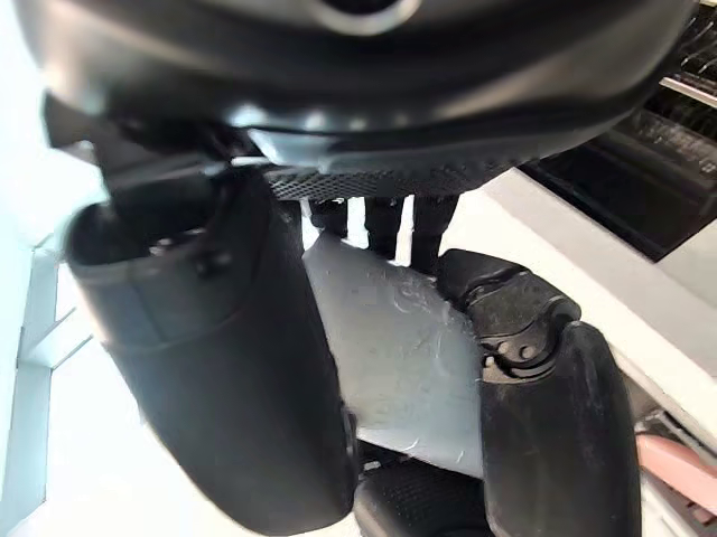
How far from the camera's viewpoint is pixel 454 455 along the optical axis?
95 millimetres

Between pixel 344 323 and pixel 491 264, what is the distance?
0.05 m

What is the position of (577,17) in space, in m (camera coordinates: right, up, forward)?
(0.026, 0.032, 0.041)

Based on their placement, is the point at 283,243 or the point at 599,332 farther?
the point at 599,332

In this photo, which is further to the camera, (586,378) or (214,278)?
(586,378)

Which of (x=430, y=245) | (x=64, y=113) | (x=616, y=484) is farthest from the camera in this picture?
(x=430, y=245)

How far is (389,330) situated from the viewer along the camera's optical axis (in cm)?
9.8

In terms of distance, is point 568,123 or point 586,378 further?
point 586,378

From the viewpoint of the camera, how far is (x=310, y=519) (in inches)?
2.76

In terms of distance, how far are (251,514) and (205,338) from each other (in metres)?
0.04

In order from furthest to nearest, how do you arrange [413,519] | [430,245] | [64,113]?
[430,245], [413,519], [64,113]

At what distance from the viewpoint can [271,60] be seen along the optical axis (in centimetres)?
4.1

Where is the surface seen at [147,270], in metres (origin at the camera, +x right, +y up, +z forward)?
(-0.027, 0.001, 0.044)

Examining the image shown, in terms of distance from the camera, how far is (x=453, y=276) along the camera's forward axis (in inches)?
4.11

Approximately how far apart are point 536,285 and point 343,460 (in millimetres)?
65

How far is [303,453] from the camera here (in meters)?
0.06

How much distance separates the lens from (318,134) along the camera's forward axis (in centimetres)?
4.9

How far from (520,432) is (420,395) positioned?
0.99 inches

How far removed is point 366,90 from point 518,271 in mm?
71

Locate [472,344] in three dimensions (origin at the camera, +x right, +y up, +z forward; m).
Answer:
(0.032, -0.018, 0.095)

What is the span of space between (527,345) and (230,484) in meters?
0.07

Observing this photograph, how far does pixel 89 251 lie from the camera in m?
0.04

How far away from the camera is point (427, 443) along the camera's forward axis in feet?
0.30
